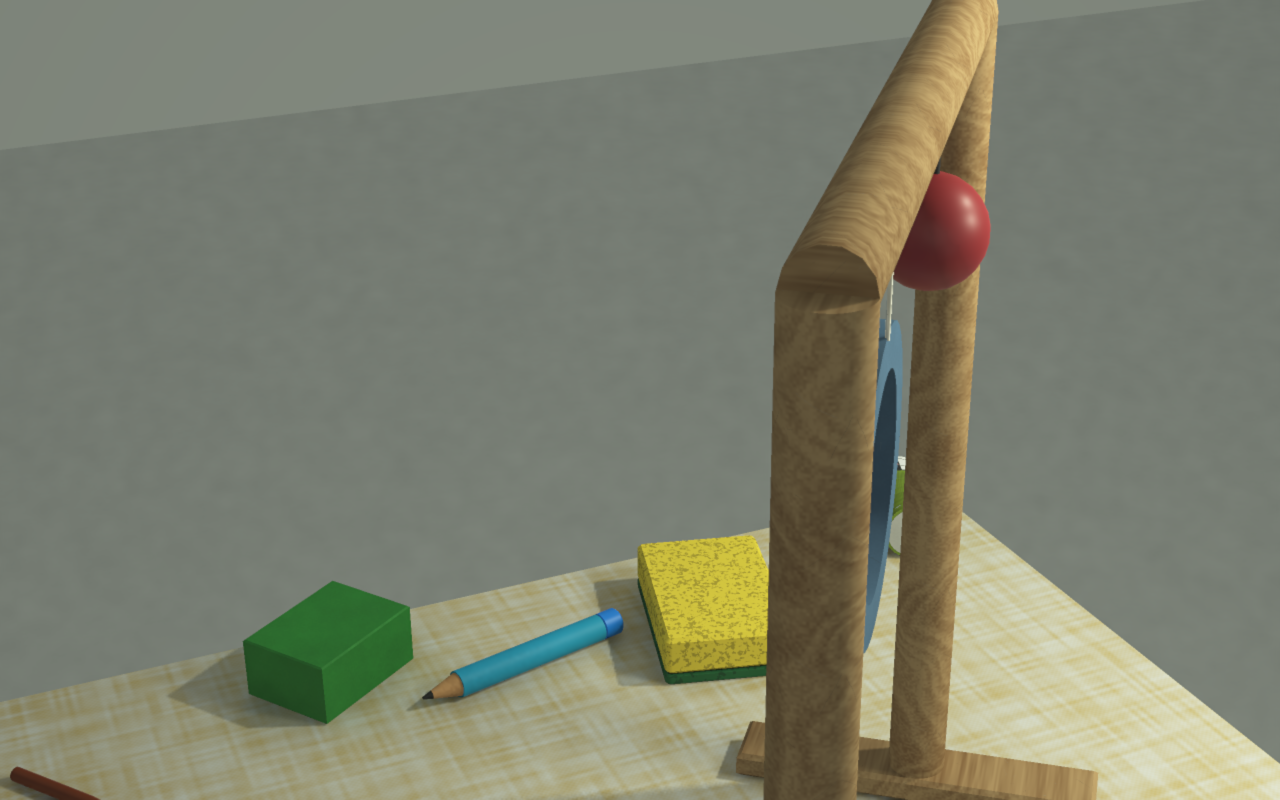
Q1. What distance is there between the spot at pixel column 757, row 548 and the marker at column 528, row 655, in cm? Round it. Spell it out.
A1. Fourteen centimetres

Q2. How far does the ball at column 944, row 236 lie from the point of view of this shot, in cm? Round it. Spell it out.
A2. Sixty-five centimetres

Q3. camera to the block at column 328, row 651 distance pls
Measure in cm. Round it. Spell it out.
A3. Ninety centimetres

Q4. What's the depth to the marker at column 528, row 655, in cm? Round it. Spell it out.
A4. Ninety-three centimetres

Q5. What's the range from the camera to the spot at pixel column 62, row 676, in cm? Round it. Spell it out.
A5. Two hundred sixty-five centimetres

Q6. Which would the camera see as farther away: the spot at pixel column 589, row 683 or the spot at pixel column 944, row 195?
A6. The spot at pixel column 589, row 683

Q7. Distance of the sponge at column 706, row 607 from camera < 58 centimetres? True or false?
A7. False

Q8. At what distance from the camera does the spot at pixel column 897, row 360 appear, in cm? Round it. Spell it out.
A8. Sixty-one centimetres

